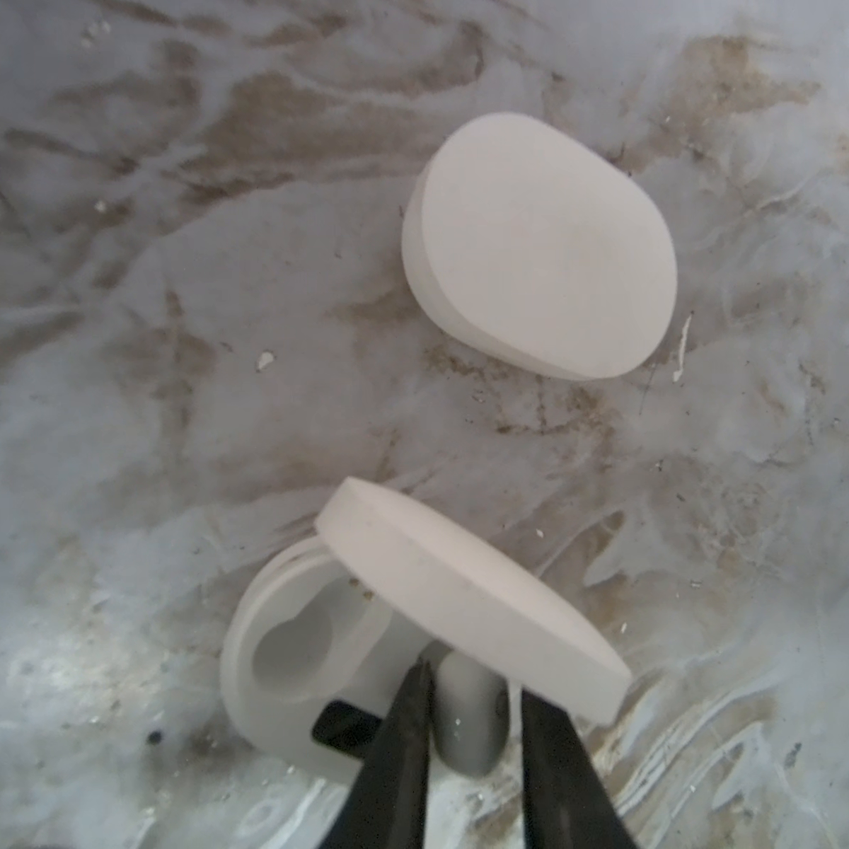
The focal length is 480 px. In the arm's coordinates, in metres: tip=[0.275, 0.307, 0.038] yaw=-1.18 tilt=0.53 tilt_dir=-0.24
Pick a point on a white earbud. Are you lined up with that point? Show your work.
White earbud: at (471, 724)
Where the gripper would land: (470, 691)
Offset right in the picture ≈ -0.003 m
Offset up in the picture ≈ 0.001 m
Picture right, in the arm's axes = (cos(yaw), sin(yaw)) = (cos(-1.18), sin(-1.18)) = (0.381, -0.925)
Picture up, in the arm's axes = (-sin(yaw), cos(yaw)) = (0.925, 0.381)
Move = offset right * picture right + offset up * picture up = -0.003 * (0.381, -0.925) + 0.001 * (0.925, 0.381) = (0.000, 0.003) m
Goal = tip + move = (0.275, 0.307) + (0.000, 0.003) = (0.275, 0.310) m
Length of the move = sqrt(0.000^2 + 0.003^2) = 0.003 m
Lined up (within 0.02 m)? 0.003 < 0.02, so yes
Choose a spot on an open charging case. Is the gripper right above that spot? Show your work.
Open charging case: at (294, 662)
Where the gripper would land: (470, 691)
Offset right in the picture ≈ -0.032 m
Offset up in the picture ≈ 0.009 m
Picture right, in the arm's axes = (cos(yaw), sin(yaw)) = (cos(-1.18), sin(-1.18)) = (0.381, -0.925)
Picture up, in the arm's axes = (-sin(yaw), cos(yaw)) = (0.925, 0.381)
Move = offset right * picture right + offset up * picture up = -0.032 * (0.381, -0.925) + 0.009 * (0.925, 0.381) = (-0.004, 0.033) m
Goal = tip + move = (0.275, 0.307) + (-0.004, 0.033) = (0.271, 0.340) m
Length of the move = sqrt((-0.004)^2 + 0.033^2) = 0.033 m
Lined up (within 0.02 m)? 0.033 >= 0.02, so no
